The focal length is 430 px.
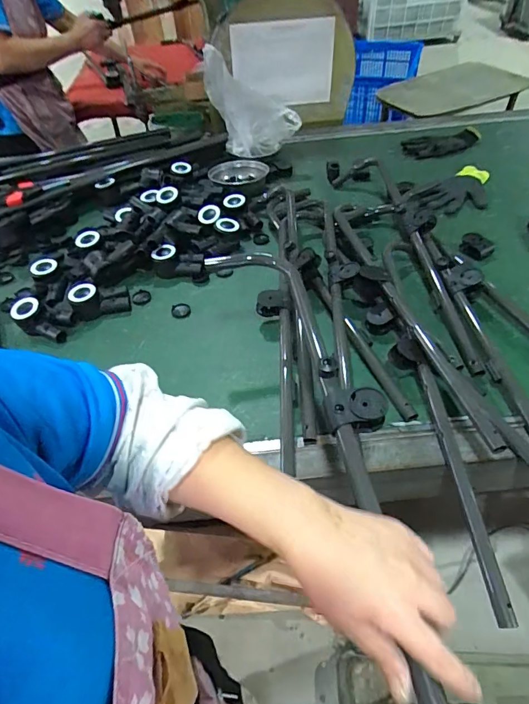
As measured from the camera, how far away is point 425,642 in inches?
10.83

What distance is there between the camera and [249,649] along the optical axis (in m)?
1.137

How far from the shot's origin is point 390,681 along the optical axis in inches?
10.99

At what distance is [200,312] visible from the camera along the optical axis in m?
0.809

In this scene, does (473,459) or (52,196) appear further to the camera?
(52,196)

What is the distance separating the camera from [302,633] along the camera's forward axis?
44.67 inches

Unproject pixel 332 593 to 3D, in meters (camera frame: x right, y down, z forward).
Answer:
(0.047, 0.166, 0.294)

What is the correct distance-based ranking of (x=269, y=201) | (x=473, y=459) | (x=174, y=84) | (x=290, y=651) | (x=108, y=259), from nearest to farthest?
(x=473, y=459) → (x=108, y=259) → (x=269, y=201) → (x=290, y=651) → (x=174, y=84)

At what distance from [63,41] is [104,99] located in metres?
0.312

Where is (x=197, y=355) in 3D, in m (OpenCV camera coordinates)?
(-0.116, 0.005, 0.739)

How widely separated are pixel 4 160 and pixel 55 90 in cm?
45.6

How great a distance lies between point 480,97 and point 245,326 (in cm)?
218.8

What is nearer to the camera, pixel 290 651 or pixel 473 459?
pixel 473 459

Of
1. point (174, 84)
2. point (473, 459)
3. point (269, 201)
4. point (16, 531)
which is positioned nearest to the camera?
point (16, 531)

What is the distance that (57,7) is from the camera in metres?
1.561

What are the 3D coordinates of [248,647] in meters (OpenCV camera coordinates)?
(-0.044, 0.785, 1.140)

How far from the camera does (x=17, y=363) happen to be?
11.69 inches

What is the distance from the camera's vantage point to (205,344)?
29.36 inches

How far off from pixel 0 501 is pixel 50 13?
2.038 metres

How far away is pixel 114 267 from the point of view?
86.4cm

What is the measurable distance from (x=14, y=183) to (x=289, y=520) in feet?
3.625

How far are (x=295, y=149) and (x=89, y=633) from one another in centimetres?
120.6

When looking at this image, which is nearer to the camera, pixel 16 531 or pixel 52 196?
pixel 16 531
